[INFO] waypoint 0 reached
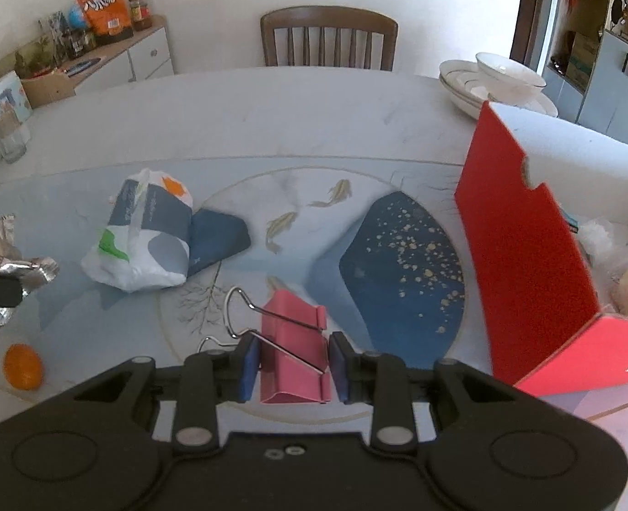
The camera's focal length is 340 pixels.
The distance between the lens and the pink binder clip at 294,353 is 13.5 cm.
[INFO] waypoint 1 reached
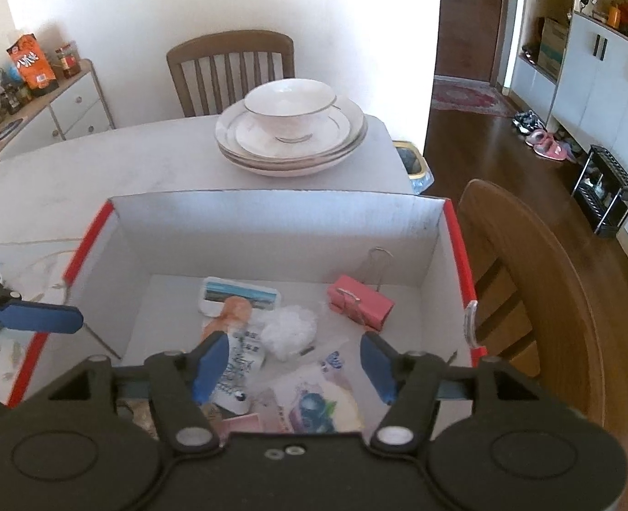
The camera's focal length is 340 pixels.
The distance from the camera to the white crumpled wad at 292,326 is 26.4 cm.
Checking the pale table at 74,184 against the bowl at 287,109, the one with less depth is the bowl.
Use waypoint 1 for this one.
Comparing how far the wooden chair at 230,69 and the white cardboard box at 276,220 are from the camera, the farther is the wooden chair.
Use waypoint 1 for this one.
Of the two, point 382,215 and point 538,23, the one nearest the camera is point 382,215.
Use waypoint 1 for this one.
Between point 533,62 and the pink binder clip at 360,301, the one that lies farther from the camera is point 533,62.
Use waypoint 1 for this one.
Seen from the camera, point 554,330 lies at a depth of 27.9 cm.
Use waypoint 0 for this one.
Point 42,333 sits 21.6 cm from the camera.
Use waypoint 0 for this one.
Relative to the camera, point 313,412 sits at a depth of 19.3 cm.
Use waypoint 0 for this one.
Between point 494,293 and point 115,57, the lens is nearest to point 494,293.
